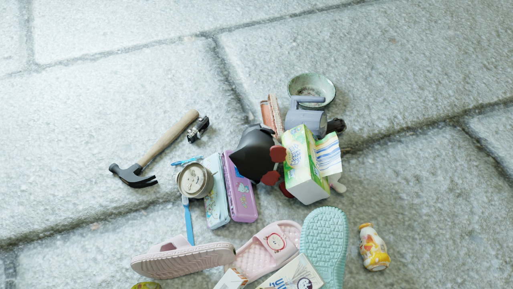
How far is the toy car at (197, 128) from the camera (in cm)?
110.3
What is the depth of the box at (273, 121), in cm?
112.5
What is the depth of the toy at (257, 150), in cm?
100.2
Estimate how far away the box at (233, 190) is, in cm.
98.3
